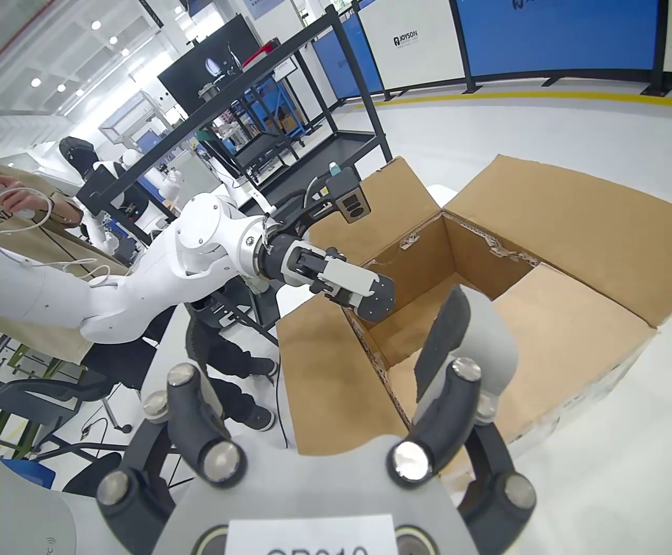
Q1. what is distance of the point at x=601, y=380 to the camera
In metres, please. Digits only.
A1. 0.213

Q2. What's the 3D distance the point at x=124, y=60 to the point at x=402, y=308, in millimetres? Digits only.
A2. 5631

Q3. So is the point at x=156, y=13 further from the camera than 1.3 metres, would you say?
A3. yes

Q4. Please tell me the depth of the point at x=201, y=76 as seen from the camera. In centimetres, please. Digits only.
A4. 273.5

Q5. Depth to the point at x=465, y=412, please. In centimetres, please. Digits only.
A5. 6.8

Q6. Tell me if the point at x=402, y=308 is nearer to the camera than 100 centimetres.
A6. yes

